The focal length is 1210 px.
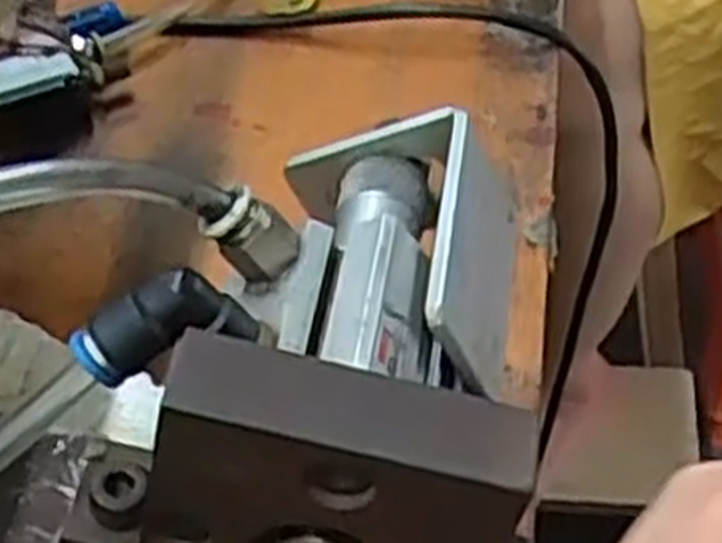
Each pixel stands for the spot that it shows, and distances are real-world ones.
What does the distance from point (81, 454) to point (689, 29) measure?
20.13 inches

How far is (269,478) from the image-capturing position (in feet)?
0.76

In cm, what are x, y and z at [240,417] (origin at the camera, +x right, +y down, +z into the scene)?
(-2.2, 2.6, 22.0)

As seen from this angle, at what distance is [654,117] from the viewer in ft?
2.43

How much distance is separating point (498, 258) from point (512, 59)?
19.4cm

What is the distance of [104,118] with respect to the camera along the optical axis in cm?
47.6

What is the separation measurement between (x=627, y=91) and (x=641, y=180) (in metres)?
0.10

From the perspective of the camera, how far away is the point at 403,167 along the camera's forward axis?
0.33 meters

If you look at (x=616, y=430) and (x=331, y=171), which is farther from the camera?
(x=616, y=430)

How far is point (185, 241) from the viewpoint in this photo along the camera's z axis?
1.427ft

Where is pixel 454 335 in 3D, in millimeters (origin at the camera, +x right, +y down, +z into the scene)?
(20, 14, 267)

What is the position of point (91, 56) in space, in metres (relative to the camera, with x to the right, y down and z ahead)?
(-0.107, -0.085, 0.483)

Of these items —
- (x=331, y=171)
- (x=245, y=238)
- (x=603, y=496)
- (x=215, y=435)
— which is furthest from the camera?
(x=603, y=496)

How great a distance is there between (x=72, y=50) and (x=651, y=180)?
1.453ft

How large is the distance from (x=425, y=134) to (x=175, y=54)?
21.6 centimetres

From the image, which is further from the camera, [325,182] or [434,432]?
[325,182]

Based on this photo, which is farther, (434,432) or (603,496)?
(603,496)

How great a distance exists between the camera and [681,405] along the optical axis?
1048mm

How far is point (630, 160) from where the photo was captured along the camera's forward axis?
2.531 ft

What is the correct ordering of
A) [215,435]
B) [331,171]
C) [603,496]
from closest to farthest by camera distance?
[215,435], [331,171], [603,496]

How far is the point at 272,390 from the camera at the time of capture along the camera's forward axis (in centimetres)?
22.7

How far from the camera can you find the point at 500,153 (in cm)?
44.1

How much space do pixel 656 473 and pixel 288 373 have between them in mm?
820
